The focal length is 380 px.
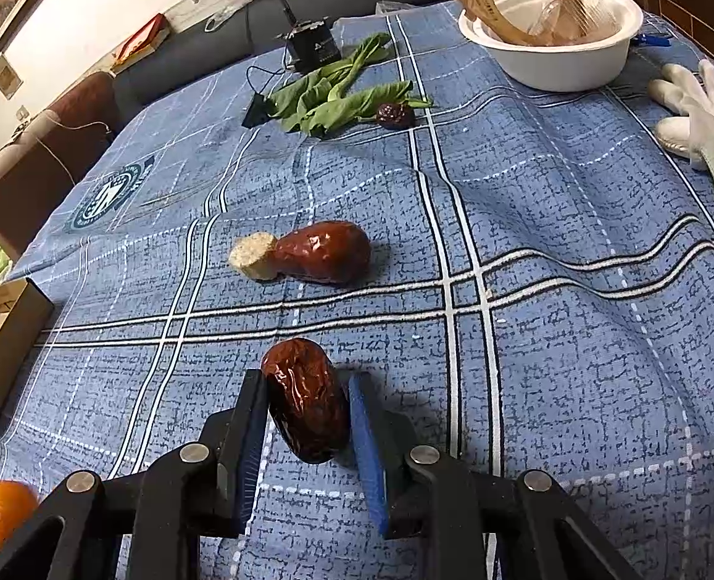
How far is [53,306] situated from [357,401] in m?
0.325

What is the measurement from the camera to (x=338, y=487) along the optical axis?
120mm

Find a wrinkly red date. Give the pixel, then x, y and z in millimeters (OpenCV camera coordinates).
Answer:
(305,399), at (-15, 34, 115)

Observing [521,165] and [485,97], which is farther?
[485,97]

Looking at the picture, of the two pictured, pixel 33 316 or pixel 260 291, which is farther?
pixel 33 316

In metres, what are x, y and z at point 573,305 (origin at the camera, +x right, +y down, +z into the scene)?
(0.081, 0.006, 0.125)

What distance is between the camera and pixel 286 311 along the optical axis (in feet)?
0.593

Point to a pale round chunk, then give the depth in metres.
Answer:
(253,256), 0.187 metres

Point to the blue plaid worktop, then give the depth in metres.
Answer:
[586,350], 0.117 metres

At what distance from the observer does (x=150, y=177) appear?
36.9 centimetres

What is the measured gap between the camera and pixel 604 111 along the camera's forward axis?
0.185 m

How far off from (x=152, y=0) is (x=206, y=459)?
1894 mm

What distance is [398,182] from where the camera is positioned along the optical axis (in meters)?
0.190

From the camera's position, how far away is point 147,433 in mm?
157

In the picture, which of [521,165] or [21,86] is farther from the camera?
[21,86]

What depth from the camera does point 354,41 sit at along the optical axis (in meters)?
0.422

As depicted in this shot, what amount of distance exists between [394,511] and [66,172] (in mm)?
1836

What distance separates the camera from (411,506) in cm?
7.0

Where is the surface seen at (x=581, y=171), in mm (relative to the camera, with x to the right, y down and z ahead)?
(120, -60, 167)

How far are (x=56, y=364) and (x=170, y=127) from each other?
0.408 metres
